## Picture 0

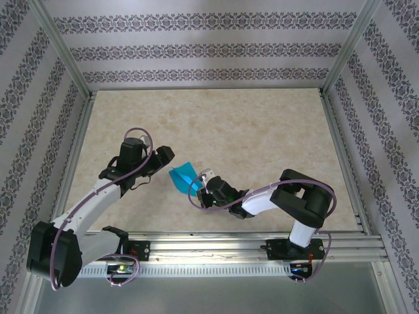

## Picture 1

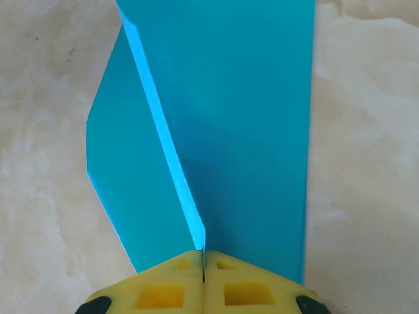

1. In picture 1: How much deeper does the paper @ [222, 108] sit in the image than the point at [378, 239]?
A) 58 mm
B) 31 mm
B) 31 mm
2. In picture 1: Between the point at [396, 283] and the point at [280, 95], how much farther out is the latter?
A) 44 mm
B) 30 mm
B) 30 mm
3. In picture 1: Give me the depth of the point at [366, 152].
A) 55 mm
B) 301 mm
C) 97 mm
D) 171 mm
C) 97 mm
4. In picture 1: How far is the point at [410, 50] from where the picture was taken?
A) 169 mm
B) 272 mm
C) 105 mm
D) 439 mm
C) 105 mm
